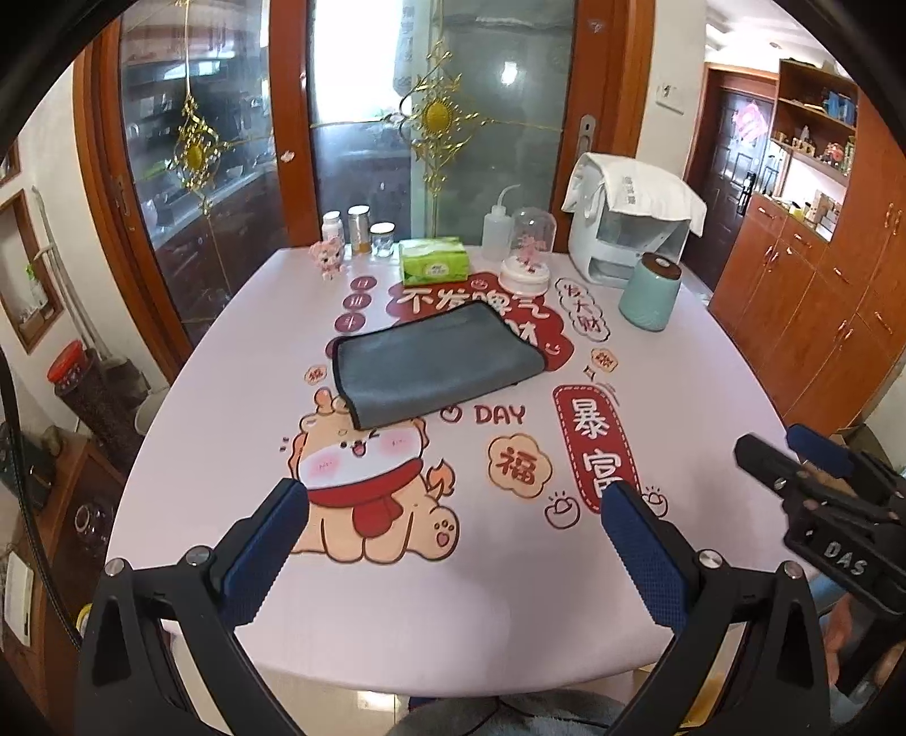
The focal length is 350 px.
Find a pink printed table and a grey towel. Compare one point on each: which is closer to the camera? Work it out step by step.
Pink printed table: pixel (509, 594), depth ≈ 30.7 cm
Grey towel: pixel (430, 362), depth ≈ 51.0 cm
Compare the depths: 30.7 < 51.0
Closer: pink printed table
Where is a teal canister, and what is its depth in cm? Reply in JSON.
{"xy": [650, 295], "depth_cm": 57.7}
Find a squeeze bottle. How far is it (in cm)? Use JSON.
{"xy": [495, 226], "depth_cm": 72.4}
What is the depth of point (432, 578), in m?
0.317
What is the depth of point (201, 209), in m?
0.751
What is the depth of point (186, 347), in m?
1.118
